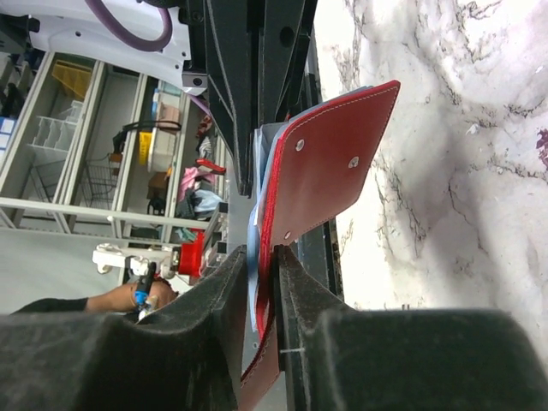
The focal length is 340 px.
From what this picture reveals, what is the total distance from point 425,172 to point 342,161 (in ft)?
0.347

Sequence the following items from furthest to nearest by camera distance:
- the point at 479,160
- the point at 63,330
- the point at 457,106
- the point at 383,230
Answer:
the point at 383,230 → the point at 457,106 → the point at 479,160 → the point at 63,330

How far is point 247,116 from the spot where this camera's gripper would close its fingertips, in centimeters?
7.2

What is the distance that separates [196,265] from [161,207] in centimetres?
138.0

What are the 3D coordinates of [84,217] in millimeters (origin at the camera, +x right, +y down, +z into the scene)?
(-1296, 61, 2243)

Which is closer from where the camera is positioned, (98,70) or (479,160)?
(479,160)

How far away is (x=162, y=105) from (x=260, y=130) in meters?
2.603

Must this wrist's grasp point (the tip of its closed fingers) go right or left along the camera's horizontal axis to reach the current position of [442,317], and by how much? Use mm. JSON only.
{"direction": "right", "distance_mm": 22}

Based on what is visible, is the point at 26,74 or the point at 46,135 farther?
the point at 26,74

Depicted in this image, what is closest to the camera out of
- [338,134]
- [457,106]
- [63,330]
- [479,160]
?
[63,330]

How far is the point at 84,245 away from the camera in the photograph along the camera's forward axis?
2.304 metres

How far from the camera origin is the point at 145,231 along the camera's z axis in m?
2.565

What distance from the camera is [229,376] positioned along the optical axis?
0.082 metres

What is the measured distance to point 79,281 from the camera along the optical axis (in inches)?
88.31

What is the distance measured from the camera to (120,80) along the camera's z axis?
268.5cm

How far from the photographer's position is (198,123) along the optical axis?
280.1cm

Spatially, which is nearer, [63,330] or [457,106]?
[63,330]

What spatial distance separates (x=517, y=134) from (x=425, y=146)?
0.229 ft

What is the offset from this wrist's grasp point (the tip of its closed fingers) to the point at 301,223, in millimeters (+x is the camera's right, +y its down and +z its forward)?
(19, -11, 33)

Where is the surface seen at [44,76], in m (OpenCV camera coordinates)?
(-1.599, -0.906, 2.286)

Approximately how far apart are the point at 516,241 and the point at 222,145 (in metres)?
2.510

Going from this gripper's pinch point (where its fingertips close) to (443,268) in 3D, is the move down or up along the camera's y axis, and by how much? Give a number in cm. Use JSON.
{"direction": "down", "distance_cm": 2.0}

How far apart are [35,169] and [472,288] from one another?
263.8cm

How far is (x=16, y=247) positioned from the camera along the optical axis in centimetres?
217.1

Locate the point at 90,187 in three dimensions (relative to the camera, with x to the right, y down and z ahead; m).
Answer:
(-1.289, -0.138, 2.303)

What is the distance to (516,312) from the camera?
0.562ft

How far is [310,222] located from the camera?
19.1cm
